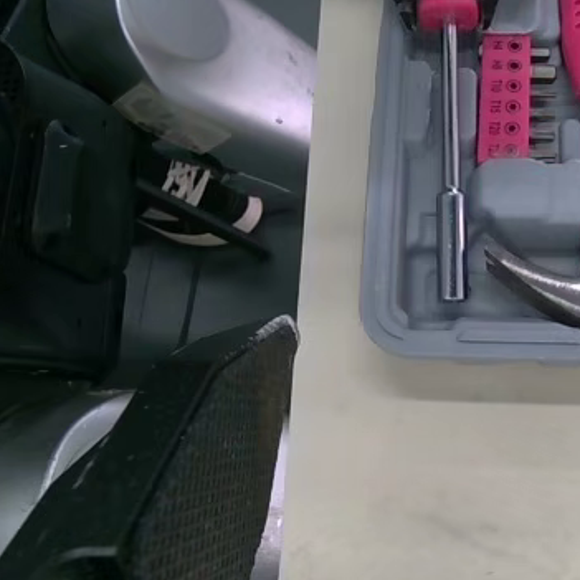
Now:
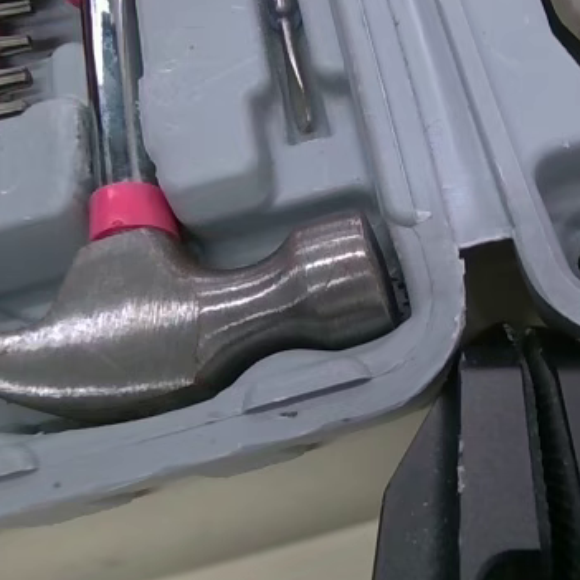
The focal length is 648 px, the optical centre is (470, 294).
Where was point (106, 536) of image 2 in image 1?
[564, 379]
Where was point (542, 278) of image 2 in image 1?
out of view
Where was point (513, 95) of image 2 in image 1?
out of view
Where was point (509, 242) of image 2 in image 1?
out of view
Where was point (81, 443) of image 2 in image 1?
out of view
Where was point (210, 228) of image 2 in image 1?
out of view
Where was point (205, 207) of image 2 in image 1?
out of view
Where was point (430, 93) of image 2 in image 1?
out of view
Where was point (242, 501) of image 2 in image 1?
out of view
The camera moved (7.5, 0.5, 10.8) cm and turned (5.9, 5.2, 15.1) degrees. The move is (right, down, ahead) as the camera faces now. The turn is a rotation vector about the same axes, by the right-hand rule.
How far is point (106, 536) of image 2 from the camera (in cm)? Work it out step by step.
Match in image 1: (564, 379)
Lens distortion: small
Without the rotation = (564, 379) rotated by (-5.9, -5.2, -15.1) degrees = (534, 426)
Parallax in x = 534 - 106 = 428 px
Pixels from centre = 534 - 470 = 64 px
Depth = (focal length × move right - pixels from centre × move ahead) / parallax = (648 × 7.5 - 64 × 10.8) / 428 = (4860 - 691.2) / 428 = 4168.8 / 428 = 9.7 cm
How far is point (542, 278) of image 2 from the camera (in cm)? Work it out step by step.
Match in image 1: out of view, so can't triangulate
Depth ≈ 8.6 cm
